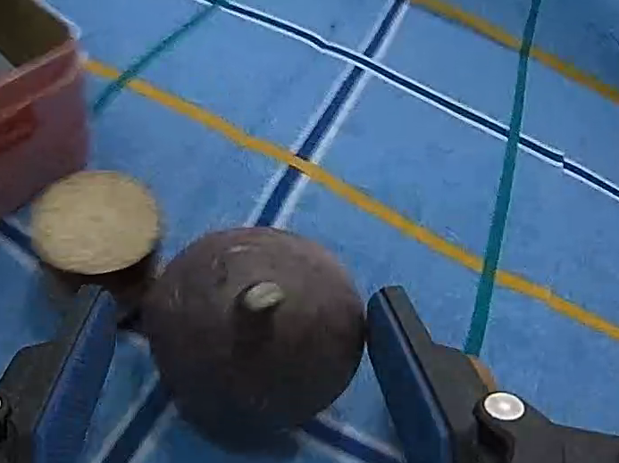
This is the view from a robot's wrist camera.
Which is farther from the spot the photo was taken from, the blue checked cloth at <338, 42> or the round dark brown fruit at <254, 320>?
The blue checked cloth, by depth.
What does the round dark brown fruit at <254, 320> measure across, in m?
It's about 0.044 meters across.
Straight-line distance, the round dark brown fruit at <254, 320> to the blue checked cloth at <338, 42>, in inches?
About 7.2 inches, straight-line.
